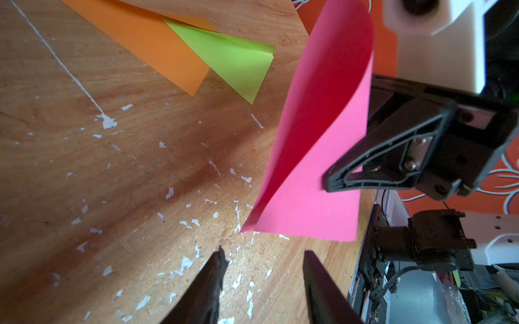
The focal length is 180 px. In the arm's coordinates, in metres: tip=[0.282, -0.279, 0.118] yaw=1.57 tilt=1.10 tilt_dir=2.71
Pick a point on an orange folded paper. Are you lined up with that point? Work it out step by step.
Orange folded paper: at (146, 37)
Spot straight below the gripper: (190, 258)
Error right in the image ≈ -0.090 m
Error up in the image ≈ 0.210 m
Image right, in the arm's axes = (cos(yaw), sin(yaw)) = (cos(1.57), sin(1.57)) = (0.001, 1.000)
Image up, in the arm's axes = (-sin(yaw), cos(yaw)) = (-1.000, 0.001)
Move = error right × image right + error up × image up = -0.090 × (0.001, 1.000) + 0.210 × (-1.000, 0.001) = (-0.210, -0.090) m
Target = tip + move = (0.282, -0.279) + (-0.210, -0.090) = (0.072, -0.369) m
Distance to move = √((-0.210)² + (-0.090)²) = 0.228 m
Lined up (within 0.02 m)? 0.228 ≥ 0.02, so no
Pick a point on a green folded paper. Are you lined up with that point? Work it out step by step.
Green folded paper: at (235, 61)
Spot straight below the gripper: (190, 258)
Error right in the image ≈ 0.023 m
Error up in the image ≈ 0.263 m
Image right, in the arm's axes = (cos(yaw), sin(yaw)) = (cos(1.57), sin(1.57)) = (0.001, 1.000)
Image up, in the arm's axes = (-sin(yaw), cos(yaw)) = (-1.000, 0.001)
Move = error right × image right + error up × image up = 0.023 × (0.001, 1.000) + 0.263 × (-1.000, 0.001) = (-0.263, 0.023) m
Target = tip + move = (0.282, -0.279) + (-0.263, 0.023) = (0.019, -0.256) m
Distance to move = √((-0.263)² + 0.023²) = 0.264 m
Lined up (within 0.02 m)? 0.264 ≥ 0.02, so no
